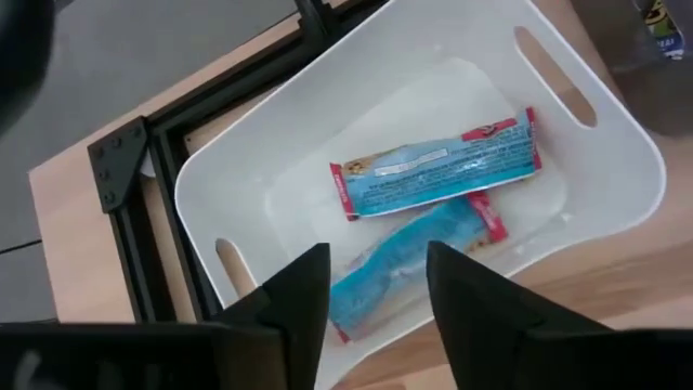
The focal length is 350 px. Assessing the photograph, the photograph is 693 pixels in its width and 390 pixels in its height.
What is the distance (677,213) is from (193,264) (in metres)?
0.309

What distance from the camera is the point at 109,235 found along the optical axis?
0.998 feet

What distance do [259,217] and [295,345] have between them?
0.192 metres

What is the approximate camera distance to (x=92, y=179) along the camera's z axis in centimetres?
31.0

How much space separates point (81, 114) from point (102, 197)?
4.765 ft

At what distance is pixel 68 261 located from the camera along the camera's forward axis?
12.49 inches

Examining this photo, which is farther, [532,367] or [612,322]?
[612,322]

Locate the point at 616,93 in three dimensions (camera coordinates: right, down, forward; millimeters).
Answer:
(158, -62, 205)

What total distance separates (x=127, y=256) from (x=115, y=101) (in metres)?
1.365

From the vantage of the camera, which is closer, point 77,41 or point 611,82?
point 611,82

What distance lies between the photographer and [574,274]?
0.205 m

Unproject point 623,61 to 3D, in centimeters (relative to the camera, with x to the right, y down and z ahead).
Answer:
(16.2, -8.1, 20.5)

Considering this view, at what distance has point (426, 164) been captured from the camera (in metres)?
0.215

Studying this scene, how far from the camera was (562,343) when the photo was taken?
0.049 meters

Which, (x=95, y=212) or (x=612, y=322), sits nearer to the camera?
(x=612, y=322)

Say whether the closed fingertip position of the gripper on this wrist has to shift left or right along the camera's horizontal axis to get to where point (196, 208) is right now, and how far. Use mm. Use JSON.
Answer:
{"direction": "left", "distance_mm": 95}

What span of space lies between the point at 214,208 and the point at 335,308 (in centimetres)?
9.6

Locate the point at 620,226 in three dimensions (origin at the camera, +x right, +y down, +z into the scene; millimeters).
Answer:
(105, 11, 133)

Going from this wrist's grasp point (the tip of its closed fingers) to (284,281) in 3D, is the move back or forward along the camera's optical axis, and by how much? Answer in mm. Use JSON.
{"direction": "back", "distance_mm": 33}

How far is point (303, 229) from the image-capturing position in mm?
251

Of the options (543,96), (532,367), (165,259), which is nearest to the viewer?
(532,367)

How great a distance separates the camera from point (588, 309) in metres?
0.201

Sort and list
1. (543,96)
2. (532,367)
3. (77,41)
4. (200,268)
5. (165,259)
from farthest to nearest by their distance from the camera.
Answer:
(77,41), (165,259), (200,268), (543,96), (532,367)

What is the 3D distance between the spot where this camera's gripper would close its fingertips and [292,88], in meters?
0.111

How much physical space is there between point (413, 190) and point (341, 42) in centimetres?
9.5

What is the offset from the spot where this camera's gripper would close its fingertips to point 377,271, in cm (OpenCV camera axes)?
(0.8, 2.7, 11.5)

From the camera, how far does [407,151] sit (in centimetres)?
21.9
